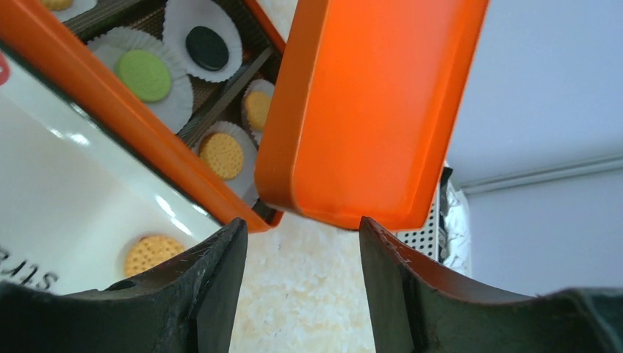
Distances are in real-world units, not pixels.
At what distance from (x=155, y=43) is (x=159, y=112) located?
0.062m

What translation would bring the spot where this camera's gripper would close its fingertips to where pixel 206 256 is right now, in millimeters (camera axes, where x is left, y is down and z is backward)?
(27, 2, 56)

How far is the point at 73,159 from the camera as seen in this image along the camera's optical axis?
8.96 inches

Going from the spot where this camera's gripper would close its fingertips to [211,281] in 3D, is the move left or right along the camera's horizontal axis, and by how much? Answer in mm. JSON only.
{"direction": "left", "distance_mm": 25}

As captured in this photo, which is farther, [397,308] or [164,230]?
[164,230]

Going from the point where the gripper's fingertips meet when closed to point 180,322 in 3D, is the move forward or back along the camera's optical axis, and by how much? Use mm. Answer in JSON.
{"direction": "back", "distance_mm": 79}

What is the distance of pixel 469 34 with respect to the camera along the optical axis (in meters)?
0.269

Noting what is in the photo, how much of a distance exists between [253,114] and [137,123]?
0.484ft

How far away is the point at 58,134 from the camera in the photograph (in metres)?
0.223

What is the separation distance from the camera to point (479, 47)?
553 mm

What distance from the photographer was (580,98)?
22.66 inches

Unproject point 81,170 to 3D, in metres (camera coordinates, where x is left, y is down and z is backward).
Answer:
(0.169, -0.006, -0.230)

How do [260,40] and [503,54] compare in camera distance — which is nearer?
[260,40]

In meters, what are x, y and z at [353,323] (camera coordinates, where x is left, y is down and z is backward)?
(-0.059, 0.206, -0.451)

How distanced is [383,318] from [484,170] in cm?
77.7

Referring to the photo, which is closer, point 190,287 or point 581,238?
point 190,287

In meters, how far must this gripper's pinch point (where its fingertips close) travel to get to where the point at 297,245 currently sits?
0.257

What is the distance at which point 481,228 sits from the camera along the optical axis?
0.741 metres

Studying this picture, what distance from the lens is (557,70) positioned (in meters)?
0.548

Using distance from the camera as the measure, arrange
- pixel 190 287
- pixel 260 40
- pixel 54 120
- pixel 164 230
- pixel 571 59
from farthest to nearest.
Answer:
pixel 571 59, pixel 260 40, pixel 164 230, pixel 54 120, pixel 190 287

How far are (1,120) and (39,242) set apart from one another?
0.082 meters

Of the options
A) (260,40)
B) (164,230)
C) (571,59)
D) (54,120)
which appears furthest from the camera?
(571,59)

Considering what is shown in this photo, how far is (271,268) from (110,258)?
0.549ft

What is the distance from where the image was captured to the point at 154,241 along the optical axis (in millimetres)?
250

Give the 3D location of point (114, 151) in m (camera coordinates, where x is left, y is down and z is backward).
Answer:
(0.154, -0.021, -0.245)

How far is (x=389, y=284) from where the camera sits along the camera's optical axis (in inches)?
3.77

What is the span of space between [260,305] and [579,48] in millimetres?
629
